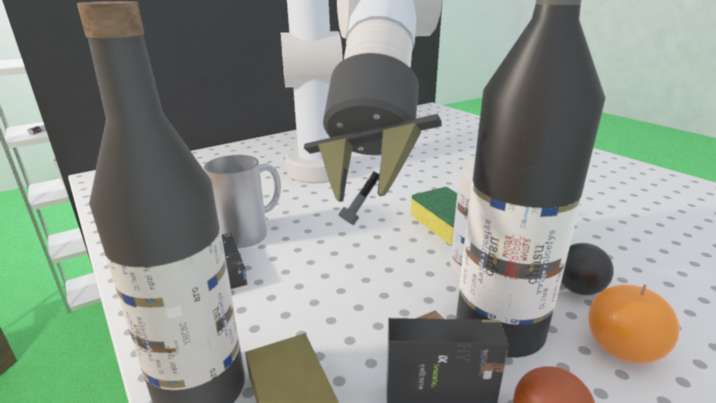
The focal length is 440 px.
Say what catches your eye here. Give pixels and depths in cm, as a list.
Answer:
- bolt (359, 201): 33.6 cm
- ball (586, 269): 45.1 cm
- box (444, 361): 32.5 cm
- bottle (530, 175): 32.4 cm

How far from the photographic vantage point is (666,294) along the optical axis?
0.482 meters

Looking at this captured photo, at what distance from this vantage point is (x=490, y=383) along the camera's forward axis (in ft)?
1.094

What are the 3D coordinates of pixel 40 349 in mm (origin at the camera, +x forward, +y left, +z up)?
(1354, 983, -456)

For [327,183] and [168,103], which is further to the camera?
[168,103]

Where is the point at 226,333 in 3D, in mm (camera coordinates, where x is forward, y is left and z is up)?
(336, 101, -101)

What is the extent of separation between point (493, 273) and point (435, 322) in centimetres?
7.4

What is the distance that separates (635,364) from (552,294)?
0.106 metres

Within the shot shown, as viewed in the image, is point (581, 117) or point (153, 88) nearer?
point (153, 88)

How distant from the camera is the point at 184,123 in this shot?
87.8 centimetres

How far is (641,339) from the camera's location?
14.34 inches

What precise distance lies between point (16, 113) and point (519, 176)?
2.782m

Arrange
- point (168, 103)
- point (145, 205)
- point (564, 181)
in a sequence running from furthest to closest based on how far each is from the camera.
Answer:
point (168, 103), point (564, 181), point (145, 205)

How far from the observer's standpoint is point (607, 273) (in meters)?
0.452

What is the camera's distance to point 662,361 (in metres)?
0.398

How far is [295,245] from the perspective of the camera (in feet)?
1.893

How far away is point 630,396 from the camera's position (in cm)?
36.5

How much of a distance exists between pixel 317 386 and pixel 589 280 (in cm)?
29.9
